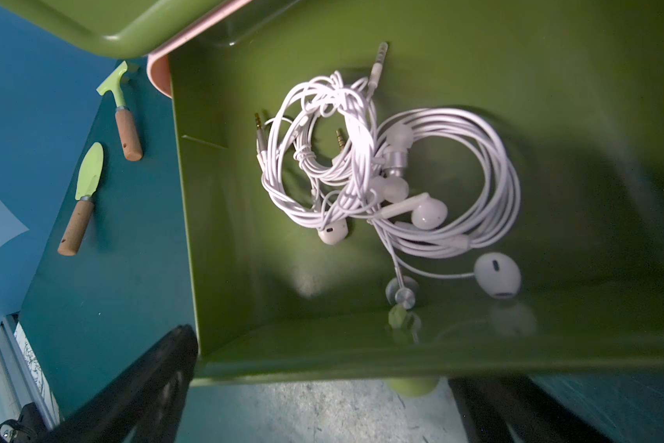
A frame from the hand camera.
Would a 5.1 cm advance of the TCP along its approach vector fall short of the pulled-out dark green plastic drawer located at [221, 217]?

yep

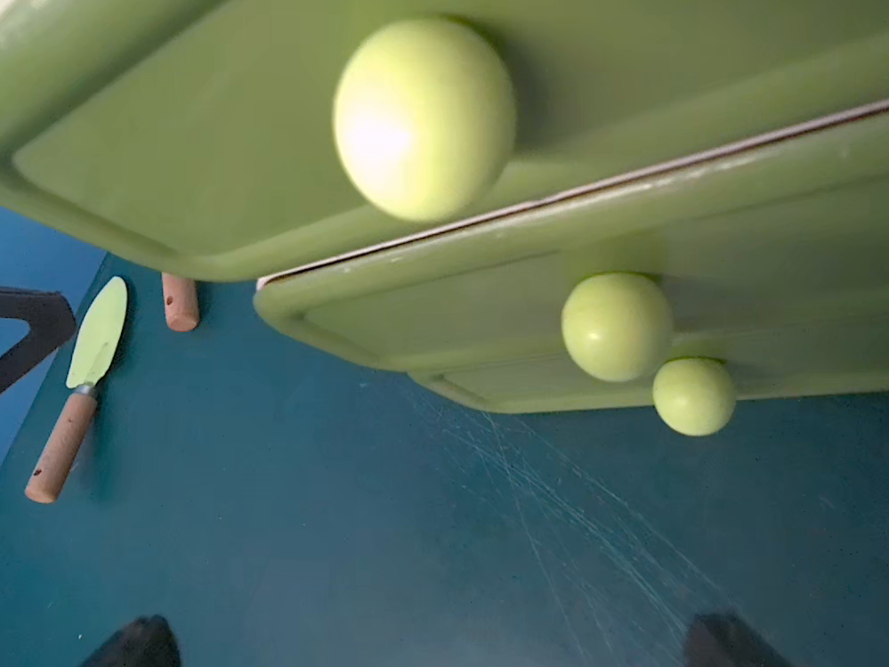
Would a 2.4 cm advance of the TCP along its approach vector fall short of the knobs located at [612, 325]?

yep

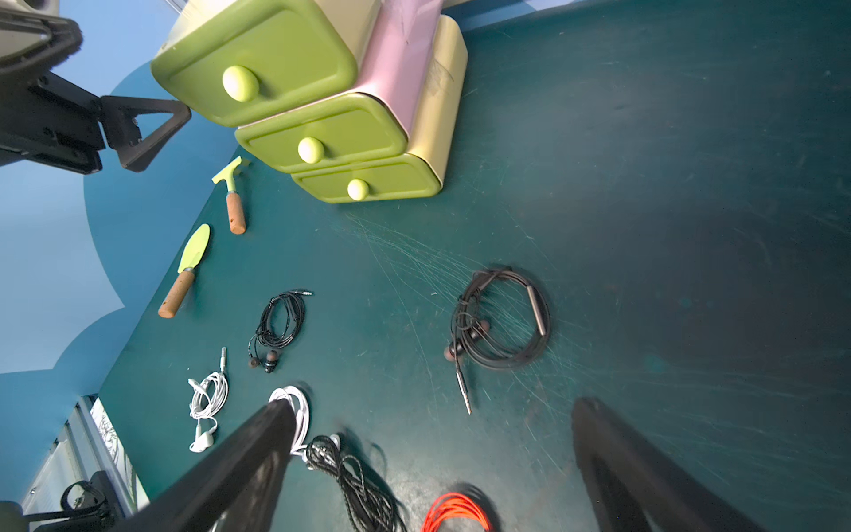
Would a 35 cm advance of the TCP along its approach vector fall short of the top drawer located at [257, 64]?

nope

